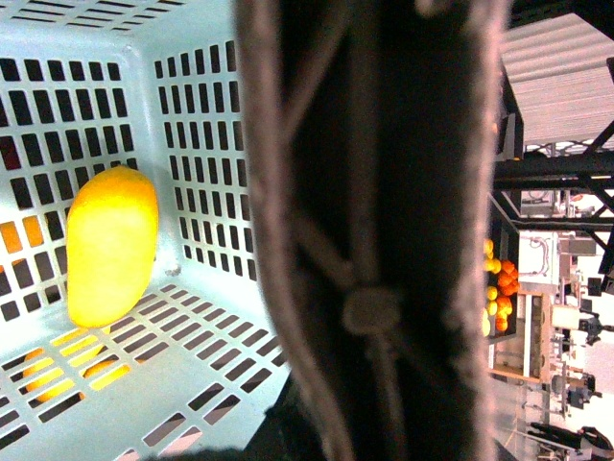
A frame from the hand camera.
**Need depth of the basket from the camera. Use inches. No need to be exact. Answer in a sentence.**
The distance between the lens and the basket is 11 inches.

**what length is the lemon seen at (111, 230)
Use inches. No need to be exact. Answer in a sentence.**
At its longest, the lemon seen at (111, 230) measures roughly 4 inches.

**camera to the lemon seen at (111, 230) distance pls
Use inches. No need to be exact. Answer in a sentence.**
The lemon seen at (111, 230) lies at roughly 10 inches from the camera.

